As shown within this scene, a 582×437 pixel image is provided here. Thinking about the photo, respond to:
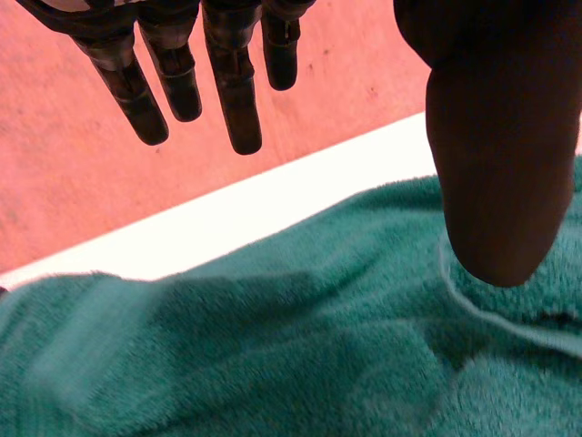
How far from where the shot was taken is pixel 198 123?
24.30 inches

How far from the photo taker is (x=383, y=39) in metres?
0.681

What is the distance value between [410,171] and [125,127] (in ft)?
1.541

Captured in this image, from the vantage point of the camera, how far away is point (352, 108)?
70.0cm

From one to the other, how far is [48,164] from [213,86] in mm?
292

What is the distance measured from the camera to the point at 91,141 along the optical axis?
0.571 meters

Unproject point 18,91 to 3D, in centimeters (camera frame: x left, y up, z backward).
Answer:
(40.4, 19.2, -52.3)

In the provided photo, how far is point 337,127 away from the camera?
2.301ft

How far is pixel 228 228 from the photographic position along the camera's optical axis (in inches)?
20.90

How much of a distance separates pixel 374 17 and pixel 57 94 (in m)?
0.558

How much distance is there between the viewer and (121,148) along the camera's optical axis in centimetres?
58.8

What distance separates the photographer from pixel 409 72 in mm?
717

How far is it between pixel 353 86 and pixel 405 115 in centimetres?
13.6

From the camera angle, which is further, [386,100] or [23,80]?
[386,100]

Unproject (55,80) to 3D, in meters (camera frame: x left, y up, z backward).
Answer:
(0.357, 0.212, -0.533)

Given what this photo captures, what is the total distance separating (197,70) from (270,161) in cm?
20.0

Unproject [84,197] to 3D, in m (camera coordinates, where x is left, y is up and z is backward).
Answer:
(0.345, 0.041, -0.589)

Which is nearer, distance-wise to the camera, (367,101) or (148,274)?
(148,274)

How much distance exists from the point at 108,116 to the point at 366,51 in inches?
18.77

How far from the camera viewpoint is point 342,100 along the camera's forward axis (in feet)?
2.261
